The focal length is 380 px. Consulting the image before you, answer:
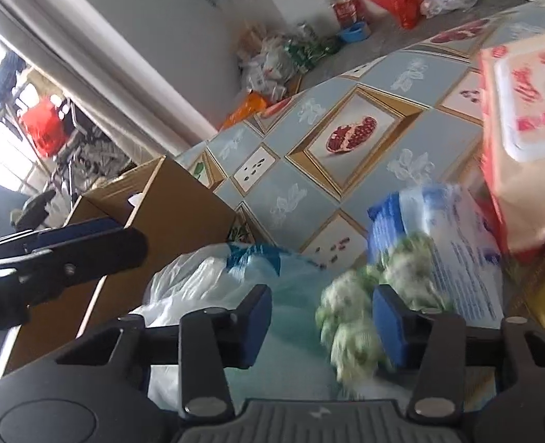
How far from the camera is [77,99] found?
4.673ft

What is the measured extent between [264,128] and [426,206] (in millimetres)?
348

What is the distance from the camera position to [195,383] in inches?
2.45

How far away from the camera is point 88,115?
1.55 metres

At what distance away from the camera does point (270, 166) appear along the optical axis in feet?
1.55

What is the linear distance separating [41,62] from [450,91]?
5.010 ft

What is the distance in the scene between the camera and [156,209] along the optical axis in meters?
0.39

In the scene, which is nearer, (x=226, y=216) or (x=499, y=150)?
(x=499, y=150)

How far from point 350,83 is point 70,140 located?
162.2 cm

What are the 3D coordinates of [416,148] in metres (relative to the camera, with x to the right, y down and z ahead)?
(0.128, -0.065, 0.331)

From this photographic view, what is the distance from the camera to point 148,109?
1.51 m

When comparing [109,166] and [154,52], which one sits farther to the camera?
[109,166]

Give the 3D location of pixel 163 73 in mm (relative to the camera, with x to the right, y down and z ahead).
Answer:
(-436, -565, 1407)

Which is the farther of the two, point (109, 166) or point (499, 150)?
point (109, 166)

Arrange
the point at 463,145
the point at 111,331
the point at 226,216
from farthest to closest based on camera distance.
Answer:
the point at 226,216 > the point at 463,145 > the point at 111,331

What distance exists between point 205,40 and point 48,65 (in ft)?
2.26

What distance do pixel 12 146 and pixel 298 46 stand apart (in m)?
1.79

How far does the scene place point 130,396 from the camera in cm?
5.8

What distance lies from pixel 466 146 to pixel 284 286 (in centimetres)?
19.0

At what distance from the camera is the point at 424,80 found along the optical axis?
0.38m

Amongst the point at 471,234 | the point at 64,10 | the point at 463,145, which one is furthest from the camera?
the point at 64,10

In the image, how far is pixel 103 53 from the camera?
1.34 metres

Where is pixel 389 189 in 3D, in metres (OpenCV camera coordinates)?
(0.100, -0.028, 0.327)
